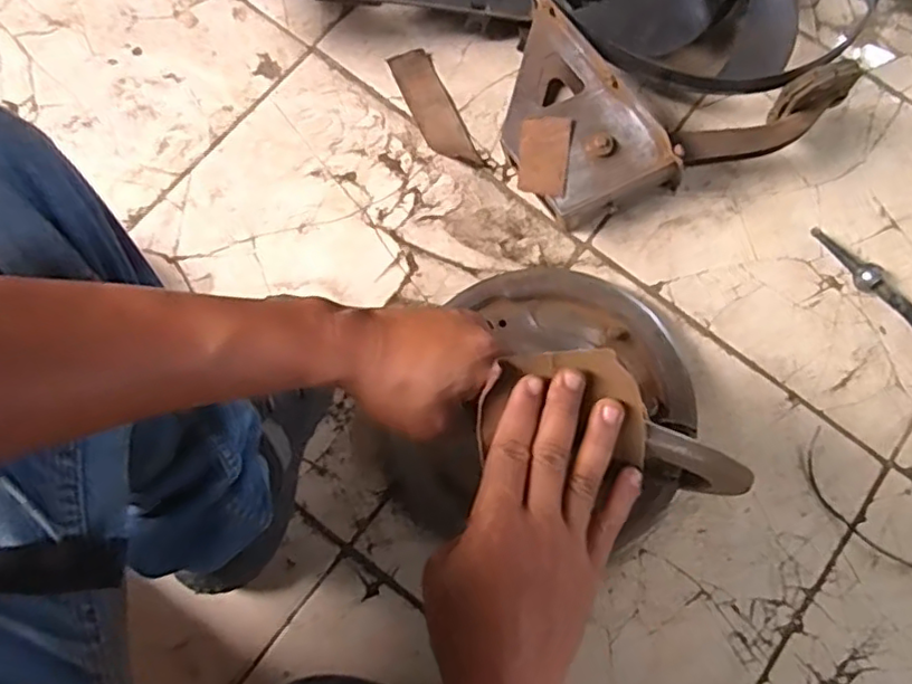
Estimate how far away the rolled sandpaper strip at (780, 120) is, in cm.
71.7
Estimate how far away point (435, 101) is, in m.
0.786
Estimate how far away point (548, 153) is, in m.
0.716
